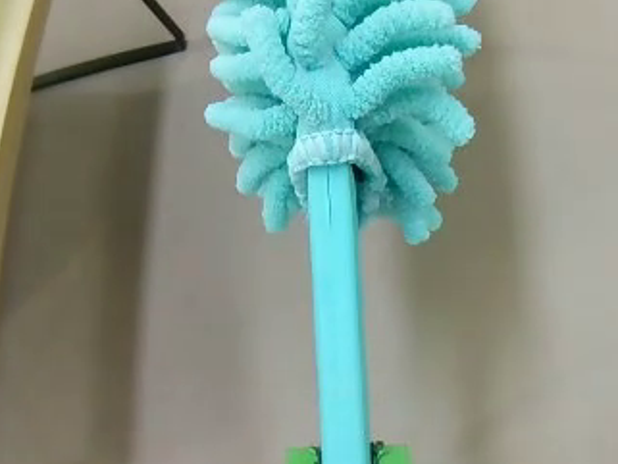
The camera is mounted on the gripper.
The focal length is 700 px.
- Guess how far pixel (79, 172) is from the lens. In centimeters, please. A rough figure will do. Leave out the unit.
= 51
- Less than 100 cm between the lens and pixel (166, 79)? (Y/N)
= Y
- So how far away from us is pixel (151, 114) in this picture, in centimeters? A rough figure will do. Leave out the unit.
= 50
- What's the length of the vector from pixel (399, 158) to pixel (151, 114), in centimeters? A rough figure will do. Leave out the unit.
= 38
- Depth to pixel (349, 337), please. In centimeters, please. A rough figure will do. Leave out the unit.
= 13
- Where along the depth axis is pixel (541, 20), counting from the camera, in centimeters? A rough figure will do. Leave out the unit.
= 43
